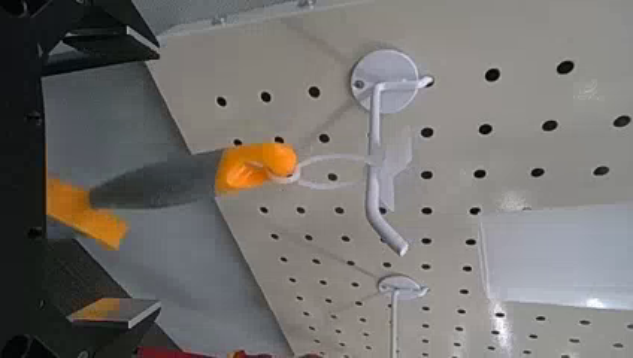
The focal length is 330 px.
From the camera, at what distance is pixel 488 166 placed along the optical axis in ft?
0.589

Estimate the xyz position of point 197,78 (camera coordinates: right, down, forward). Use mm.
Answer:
(-69, -60, 184)

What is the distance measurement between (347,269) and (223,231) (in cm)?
13.1

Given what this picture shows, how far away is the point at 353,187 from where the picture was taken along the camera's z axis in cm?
20.9

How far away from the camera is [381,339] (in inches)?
12.95

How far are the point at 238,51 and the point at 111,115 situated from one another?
0.149 m

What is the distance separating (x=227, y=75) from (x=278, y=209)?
101mm

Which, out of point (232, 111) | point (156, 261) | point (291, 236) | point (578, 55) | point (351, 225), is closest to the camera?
point (578, 55)

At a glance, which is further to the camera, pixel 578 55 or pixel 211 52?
pixel 211 52

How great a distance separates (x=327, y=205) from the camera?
0.737ft

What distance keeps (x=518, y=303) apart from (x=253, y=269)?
0.221m

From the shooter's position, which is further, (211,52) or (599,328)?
(599,328)

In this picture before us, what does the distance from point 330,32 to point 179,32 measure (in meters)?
0.083

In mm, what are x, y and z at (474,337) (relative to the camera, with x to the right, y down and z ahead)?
(141, 141, 291)

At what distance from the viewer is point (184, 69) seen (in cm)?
18.3

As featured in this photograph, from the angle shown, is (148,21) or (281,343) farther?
(281,343)

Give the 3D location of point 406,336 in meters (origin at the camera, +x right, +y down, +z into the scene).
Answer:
(0.086, 0.150, 0.314)

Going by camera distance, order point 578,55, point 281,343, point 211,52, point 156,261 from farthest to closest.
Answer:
point 281,343 → point 156,261 → point 211,52 → point 578,55

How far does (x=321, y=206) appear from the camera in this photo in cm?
22.7

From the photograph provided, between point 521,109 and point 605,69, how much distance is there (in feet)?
0.109

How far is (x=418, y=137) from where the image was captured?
178mm

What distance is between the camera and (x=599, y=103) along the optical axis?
14.7 centimetres

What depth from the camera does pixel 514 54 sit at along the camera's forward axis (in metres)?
0.142
